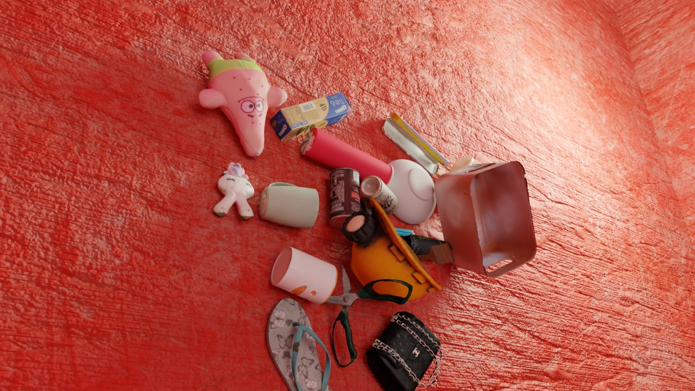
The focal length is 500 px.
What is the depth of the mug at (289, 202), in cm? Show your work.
Endpoints: (260, 199), (318, 211)
True size: about 12.2 cm
Apparent size = sqrt((318 - 260)^2 + (211 - 199)^2) = 59 px
Distance = focal length * true size / apparent size = 500 * 12.2 / 59 = 103.4 cm
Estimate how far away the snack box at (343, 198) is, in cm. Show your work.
Endpoints: (341, 168), (341, 228)
True size: about 13.5 cm
Apparent size = 228 - 168 = 60 px
Distance = focal length * true size / apparent size = 500 * 13.5 / 60 = 112.5 cm
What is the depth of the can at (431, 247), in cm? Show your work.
Endpoints: (401, 237), (450, 247)
True size: about 12.3 cm
Apparent size = sqrt((450 - 401)^2 + (247 - 237)^2) = 50 px
Distance = focal length * true size / apparent size = 500 * 12.3 / 50 = 123.0 cm
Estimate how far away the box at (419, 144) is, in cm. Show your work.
Endpoints: (385, 119), (438, 167)
True size: about 19.6 cm
Apparent size = sqrt((438 - 385)^2 + (167 - 119)^2) = 72 px
Distance = focal length * true size / apparent size = 500 * 19.6 / 72 = 136.1 cm
